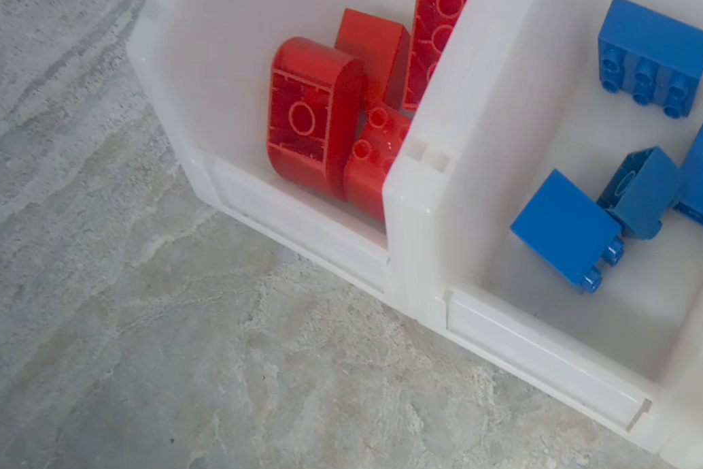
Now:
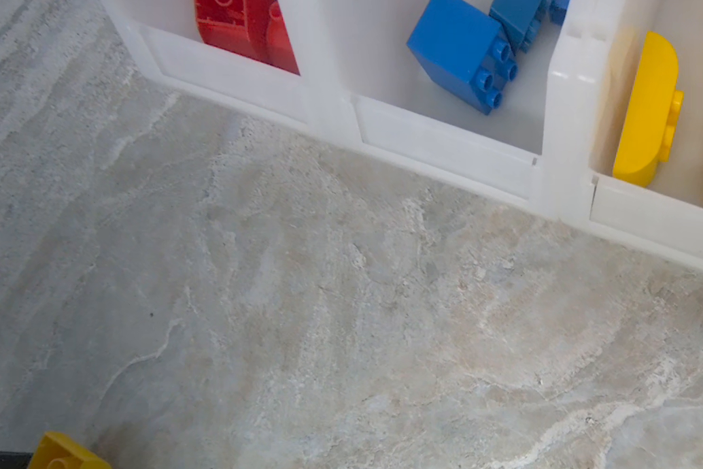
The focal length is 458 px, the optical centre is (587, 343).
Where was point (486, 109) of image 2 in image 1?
[582, 290]
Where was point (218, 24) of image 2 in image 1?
[292, 154]
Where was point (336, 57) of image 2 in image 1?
[440, 259]
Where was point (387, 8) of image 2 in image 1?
[497, 187]
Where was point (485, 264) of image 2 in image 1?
[557, 455]
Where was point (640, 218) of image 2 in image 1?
out of view
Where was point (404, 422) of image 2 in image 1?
out of view
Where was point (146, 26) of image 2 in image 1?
[212, 154]
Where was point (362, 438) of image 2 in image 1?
out of view
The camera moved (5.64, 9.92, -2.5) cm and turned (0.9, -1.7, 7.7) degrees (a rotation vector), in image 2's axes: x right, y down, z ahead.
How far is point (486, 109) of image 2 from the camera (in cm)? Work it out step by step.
In image 1: (582, 290)
Lens distortion: small, but non-square pixels can throw off triangulation
Depth ≈ 24.9 cm
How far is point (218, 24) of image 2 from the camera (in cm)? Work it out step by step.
In image 1: (292, 154)
Lens distortion: small, but non-square pixels can throw off triangulation
Depth ≈ 24.5 cm
